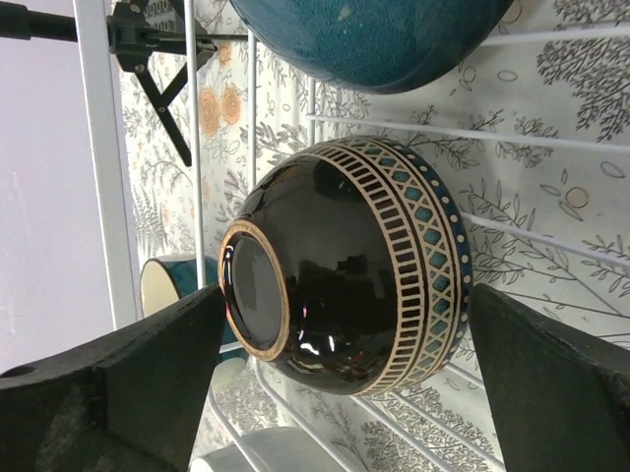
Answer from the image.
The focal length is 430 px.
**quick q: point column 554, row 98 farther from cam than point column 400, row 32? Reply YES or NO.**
YES

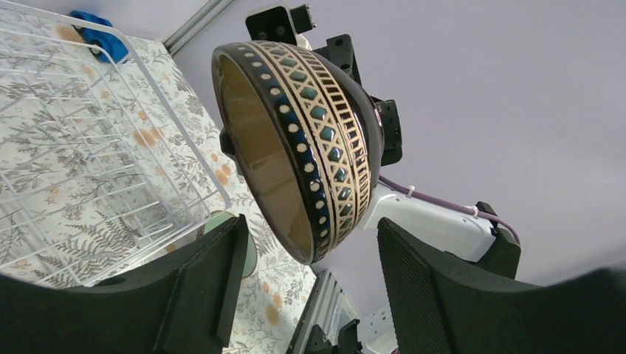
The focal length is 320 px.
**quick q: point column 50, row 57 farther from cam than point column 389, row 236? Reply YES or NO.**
YES

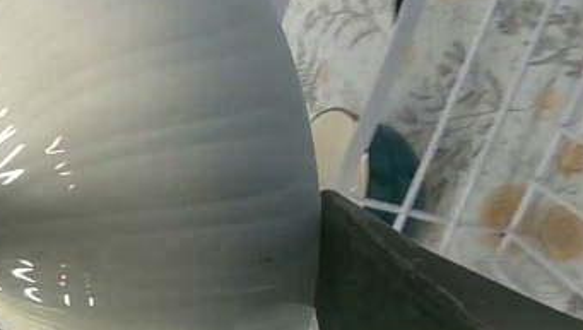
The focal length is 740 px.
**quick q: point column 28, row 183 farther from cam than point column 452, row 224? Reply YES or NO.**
NO

